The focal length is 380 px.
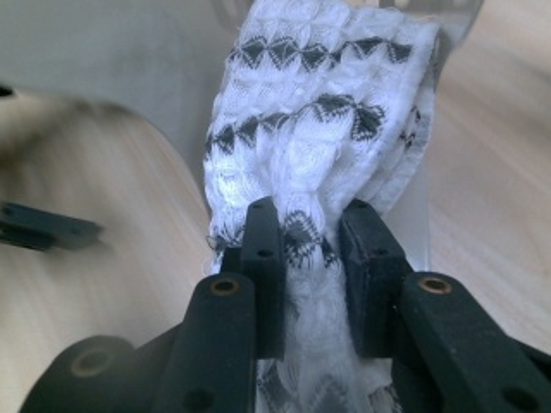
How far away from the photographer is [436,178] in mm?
164

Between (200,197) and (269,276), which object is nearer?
(269,276)

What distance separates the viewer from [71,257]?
0.595ft

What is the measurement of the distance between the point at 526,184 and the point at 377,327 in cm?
11.9

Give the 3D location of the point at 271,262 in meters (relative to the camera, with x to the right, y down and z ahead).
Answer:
(-0.001, 0.011, 0.075)

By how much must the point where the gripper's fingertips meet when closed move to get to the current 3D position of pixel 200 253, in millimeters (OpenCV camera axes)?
(-42, 15, 58)

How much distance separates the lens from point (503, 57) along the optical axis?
7.26 inches

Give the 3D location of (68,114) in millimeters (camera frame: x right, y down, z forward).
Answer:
(-127, -56, 226)

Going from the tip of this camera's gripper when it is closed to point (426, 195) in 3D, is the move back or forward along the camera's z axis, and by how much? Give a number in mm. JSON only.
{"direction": "forward", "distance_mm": 48}

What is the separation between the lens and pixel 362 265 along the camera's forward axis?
75 millimetres

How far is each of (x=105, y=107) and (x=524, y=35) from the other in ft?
0.757

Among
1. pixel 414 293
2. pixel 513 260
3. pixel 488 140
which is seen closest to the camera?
pixel 414 293

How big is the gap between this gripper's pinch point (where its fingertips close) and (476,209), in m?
0.087

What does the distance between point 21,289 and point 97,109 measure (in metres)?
0.110

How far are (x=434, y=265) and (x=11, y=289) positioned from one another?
0.195m

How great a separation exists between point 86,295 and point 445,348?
163mm

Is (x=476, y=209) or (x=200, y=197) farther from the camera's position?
(x=200, y=197)

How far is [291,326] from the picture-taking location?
0.086 m

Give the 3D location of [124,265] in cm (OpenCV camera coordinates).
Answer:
(-7.1, 2.8, 17.5)

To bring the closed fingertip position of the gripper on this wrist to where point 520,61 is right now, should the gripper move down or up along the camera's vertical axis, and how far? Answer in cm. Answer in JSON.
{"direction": "up", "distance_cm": 7.7}

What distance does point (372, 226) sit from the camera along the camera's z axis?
0.086 meters

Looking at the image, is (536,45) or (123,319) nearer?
(123,319)

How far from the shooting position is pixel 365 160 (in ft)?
0.318

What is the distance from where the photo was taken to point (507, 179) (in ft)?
0.520

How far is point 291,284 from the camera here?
0.288 feet

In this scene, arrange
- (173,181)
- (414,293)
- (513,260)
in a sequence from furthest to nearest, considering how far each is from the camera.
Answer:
1. (173,181)
2. (513,260)
3. (414,293)

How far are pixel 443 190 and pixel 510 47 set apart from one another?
89mm
